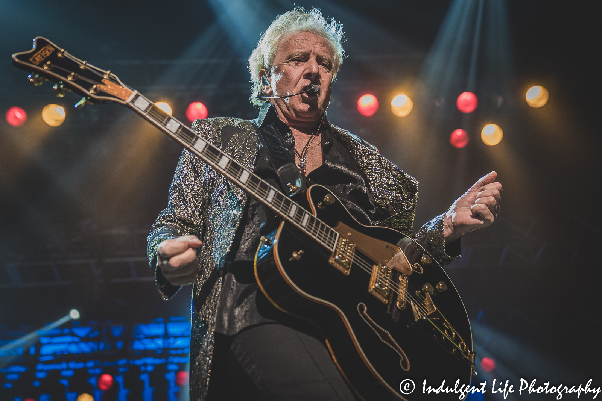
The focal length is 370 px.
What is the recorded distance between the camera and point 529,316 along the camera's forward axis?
861 cm

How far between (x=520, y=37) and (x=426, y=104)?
2065 mm

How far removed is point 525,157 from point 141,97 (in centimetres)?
913

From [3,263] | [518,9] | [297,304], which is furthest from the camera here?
[3,263]

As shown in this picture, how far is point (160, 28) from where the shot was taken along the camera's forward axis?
21.5 feet

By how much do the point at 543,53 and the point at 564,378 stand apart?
629 centimetres

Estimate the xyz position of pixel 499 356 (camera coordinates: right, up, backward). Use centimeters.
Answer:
(420, -330, -790)

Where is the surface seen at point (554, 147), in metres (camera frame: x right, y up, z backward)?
(5.76, 1.20, -8.52)

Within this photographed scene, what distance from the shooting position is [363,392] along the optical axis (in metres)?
1.51

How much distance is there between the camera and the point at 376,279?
1.70 metres

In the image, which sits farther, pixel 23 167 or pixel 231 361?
pixel 23 167

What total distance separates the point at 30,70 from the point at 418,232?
78.9 inches

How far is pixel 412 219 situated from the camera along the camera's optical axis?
2.29 m

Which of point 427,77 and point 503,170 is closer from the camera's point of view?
point 427,77

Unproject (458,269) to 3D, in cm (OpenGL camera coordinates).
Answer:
(375, -164, -889)

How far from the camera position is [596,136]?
8531 mm

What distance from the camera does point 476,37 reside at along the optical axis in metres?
6.89

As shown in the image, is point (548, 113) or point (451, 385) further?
point (548, 113)

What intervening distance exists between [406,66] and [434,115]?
1.11 m

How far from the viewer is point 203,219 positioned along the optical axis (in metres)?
1.91

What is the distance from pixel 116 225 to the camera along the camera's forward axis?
8.06 metres

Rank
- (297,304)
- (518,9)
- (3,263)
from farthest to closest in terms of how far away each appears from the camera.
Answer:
(3,263) > (518,9) > (297,304)

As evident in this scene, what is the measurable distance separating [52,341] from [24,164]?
3.95m
